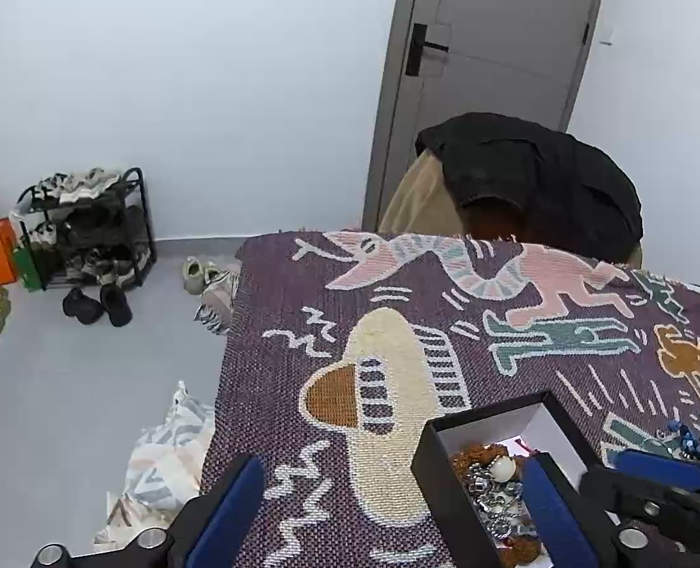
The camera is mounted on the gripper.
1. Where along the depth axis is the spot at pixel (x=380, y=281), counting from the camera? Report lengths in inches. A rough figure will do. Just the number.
18
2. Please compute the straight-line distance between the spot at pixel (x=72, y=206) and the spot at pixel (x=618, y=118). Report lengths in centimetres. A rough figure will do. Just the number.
225
